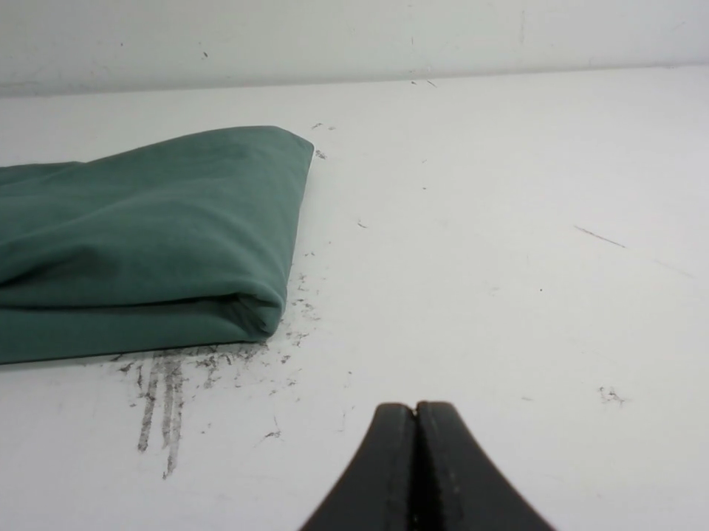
Depth-wise, how much farther is point (193, 102) than point (474, 265)? Answer in a sentence.
The camera's distance to point (193, 102) is greater than its distance to point (474, 265) by 0.296 m.
Is point (394, 106) nearer to the camera than point (44, 450), or the other way round? Answer in a sentence.
Of the two, point (44, 450) and point (394, 106), the one nearest the camera is point (44, 450).
Estimate depth: point (15, 32). Answer in a sentence.
In camera coordinates, point (15, 32) has a depth of 0.746 m.
Using depth, how far is point (44, 450) from point (474, 265)? Answer in a sentence.
distance from point (44, 450) to point (474, 265) is roughly 0.252 m
Using depth, how far is point (193, 102) from point (394, 106)? Answer in a sentence.
Taking depth into account, point (193, 102) and point (394, 106) are 0.210 m apart.
Find the distance between point (182, 251) and the camera. Answer in a sentence.
The camera is separated from point (182, 251) by 0.356 m.
Please tell me the depth of point (334, 293) as seen from the camera. Answer in a sentence.
As far as I can tell, point (334, 293) is 0.399 m from the camera.
